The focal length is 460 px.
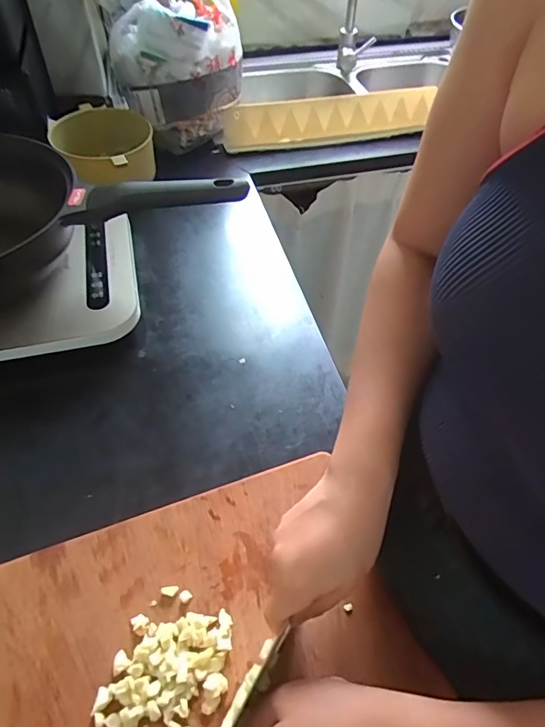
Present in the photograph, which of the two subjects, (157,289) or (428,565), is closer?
(428,565)

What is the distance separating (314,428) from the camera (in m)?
0.534

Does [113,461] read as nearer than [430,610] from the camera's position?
No

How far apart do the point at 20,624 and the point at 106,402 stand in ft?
0.790

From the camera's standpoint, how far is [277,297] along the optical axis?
679 millimetres

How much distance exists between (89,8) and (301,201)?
51.9 cm

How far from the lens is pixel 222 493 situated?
1.483 feet

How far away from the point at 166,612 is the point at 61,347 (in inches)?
12.96

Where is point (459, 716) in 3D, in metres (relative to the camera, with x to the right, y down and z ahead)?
(0.110, 0.208, 0.273)

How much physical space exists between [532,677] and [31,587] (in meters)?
0.379

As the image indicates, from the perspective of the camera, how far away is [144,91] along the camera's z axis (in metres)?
0.796

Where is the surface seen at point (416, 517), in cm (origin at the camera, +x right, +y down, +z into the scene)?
(10.6, 11.3, 34.0)

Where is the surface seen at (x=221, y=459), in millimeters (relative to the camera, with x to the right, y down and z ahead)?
(-56, 104, 506)

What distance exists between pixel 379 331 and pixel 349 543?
0.524ft

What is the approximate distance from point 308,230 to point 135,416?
2.114ft

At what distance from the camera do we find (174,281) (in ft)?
2.243

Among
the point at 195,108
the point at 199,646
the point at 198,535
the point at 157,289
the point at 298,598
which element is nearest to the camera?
the point at 298,598

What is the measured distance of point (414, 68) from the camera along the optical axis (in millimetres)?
1274

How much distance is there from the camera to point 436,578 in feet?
1.079

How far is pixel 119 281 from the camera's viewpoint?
1.927ft

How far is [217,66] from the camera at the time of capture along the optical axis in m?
0.839

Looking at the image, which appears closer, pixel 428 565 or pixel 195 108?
pixel 428 565

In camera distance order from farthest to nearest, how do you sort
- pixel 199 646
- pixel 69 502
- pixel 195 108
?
pixel 195 108 → pixel 69 502 → pixel 199 646
